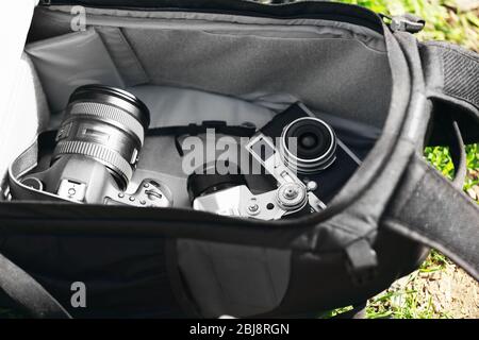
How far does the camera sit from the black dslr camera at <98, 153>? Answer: 113.1 centimeters
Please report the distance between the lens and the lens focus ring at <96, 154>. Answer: 113.0 centimeters
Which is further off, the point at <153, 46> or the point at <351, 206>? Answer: the point at <153, 46>
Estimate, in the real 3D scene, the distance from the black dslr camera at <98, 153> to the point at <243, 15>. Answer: 21.4 centimeters
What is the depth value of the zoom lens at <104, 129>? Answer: 114.6 centimeters
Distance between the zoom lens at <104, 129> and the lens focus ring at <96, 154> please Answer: 3.3 centimeters
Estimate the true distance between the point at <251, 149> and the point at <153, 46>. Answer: 15.9 centimeters
